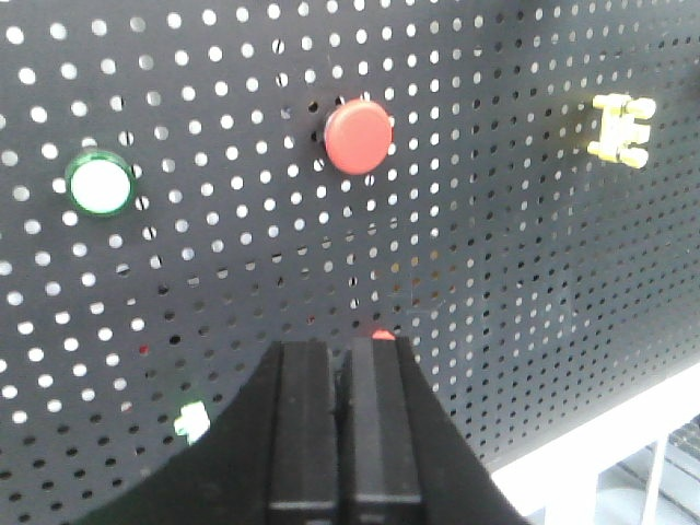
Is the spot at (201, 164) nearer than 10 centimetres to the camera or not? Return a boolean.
false

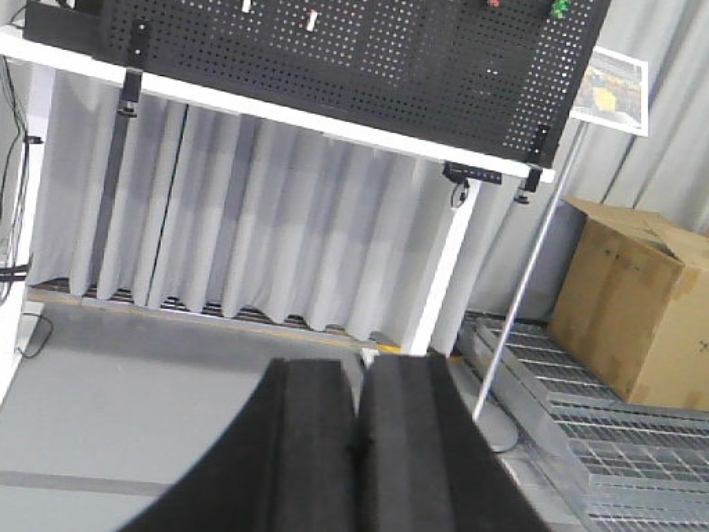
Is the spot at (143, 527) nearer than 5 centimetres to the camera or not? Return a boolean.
false

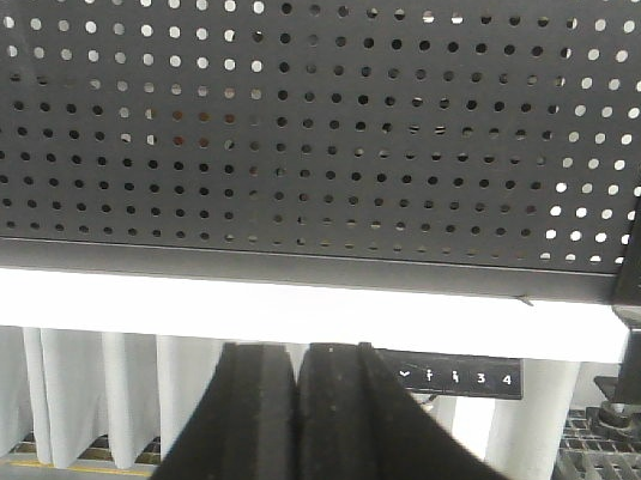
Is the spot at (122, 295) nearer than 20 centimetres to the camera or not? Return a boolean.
false

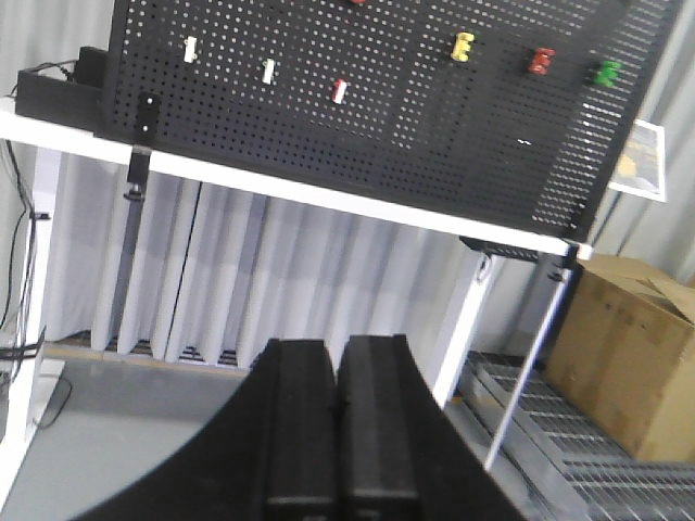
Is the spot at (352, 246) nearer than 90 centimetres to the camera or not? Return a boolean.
false

